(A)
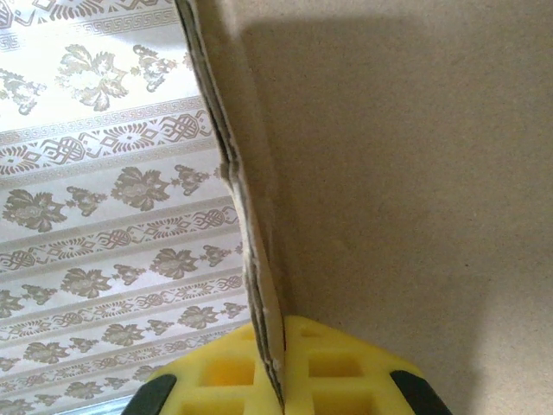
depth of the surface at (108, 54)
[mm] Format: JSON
{"result_mm": 339}
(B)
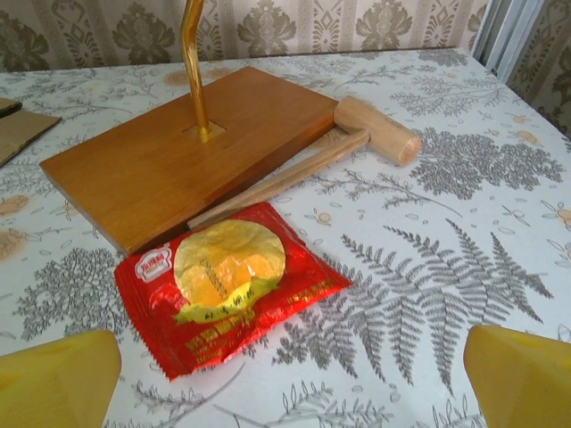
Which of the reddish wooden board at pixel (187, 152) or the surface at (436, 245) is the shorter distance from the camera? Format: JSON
{"result": "surface at (436, 245)"}
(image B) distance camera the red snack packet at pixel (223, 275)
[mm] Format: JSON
{"result_mm": 185}
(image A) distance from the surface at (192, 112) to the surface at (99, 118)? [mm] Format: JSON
{"result_mm": 102}
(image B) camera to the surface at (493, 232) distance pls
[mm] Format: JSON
{"result_mm": 224}
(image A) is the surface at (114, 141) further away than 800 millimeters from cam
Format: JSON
{"result": false}
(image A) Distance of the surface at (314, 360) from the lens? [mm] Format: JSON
{"result_mm": 71}
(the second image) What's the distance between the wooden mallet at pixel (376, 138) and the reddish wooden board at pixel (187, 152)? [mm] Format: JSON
{"result_mm": 143}
